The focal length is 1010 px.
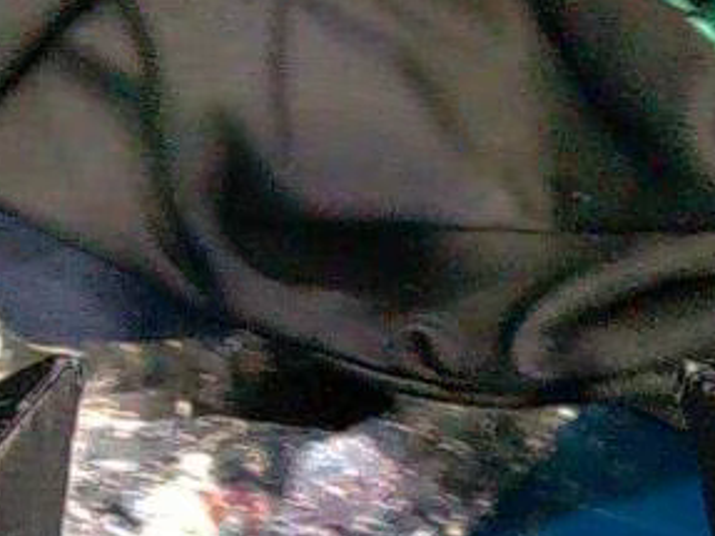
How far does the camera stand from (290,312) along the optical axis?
0.205 meters

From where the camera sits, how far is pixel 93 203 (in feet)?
0.628

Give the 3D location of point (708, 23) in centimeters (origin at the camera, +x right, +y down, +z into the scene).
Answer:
(6.4, -4.5, 18.8)

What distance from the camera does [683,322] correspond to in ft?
0.676

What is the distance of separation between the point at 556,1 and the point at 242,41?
0.062 metres

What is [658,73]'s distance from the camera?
0.188 meters

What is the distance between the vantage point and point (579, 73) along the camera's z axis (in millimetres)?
199

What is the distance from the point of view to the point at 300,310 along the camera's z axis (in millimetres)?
206

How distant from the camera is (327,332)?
0.687 feet

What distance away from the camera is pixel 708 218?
19.5 centimetres

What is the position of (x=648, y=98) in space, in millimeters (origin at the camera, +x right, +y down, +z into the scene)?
(54, -32, 189)

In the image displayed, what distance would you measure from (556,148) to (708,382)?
0.100 m

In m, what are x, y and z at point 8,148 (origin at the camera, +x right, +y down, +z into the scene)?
(-0.067, -0.023, 0.187)

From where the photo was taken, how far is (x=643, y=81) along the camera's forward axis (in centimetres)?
18.9
